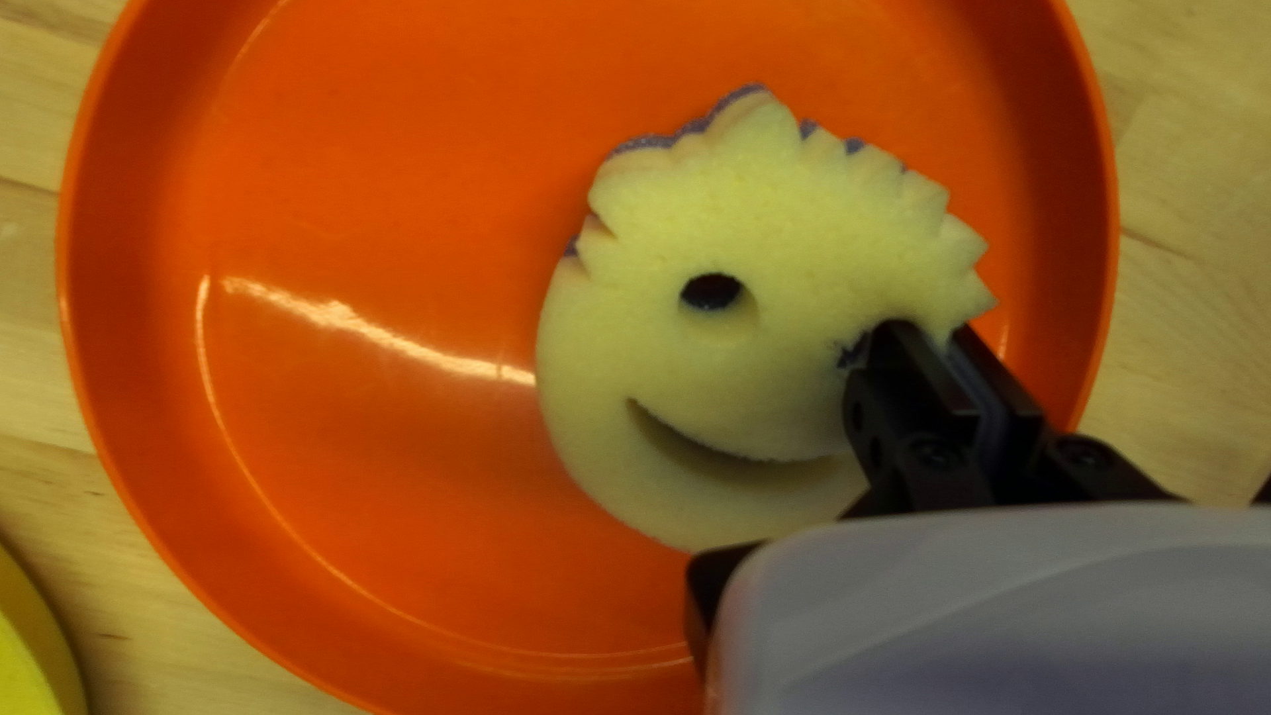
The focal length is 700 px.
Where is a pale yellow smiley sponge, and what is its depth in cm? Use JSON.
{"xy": [765, 241], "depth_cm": 14.0}
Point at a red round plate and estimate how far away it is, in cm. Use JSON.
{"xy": [337, 152], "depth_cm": 16.9}
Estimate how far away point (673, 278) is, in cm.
14.8
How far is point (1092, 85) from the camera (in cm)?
16.3
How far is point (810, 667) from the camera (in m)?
0.07
